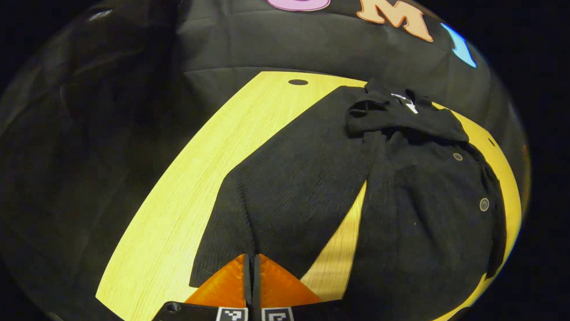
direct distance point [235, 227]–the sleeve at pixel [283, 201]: 2 inches
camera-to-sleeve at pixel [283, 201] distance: 6 inches
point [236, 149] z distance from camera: 9 inches
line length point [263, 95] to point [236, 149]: 8 inches
